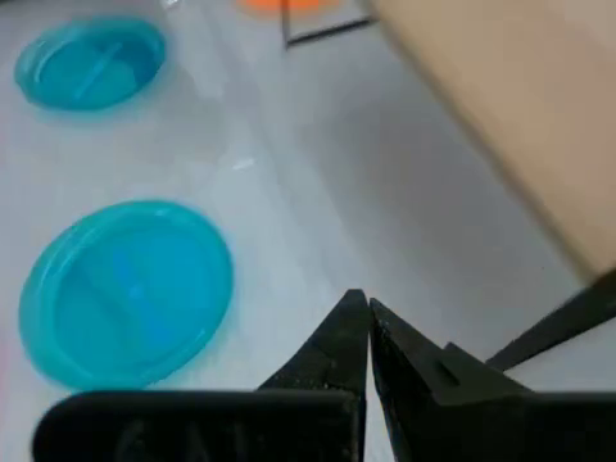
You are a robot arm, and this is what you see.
**Question:** what is distance of the spot at pixel 145,235 to the camera
I need it in cm. Round it.
**Answer:** 34 centimetres.

**Question:** Next: the spot at pixel 77,217 or the spot at pixel 584,157, which is closer to the camera?
**Answer:** The spot at pixel 584,157.

**Question:** The spot at pixel 107,271 — depth (cm)? Round it.
**Answer:** 33 centimetres.

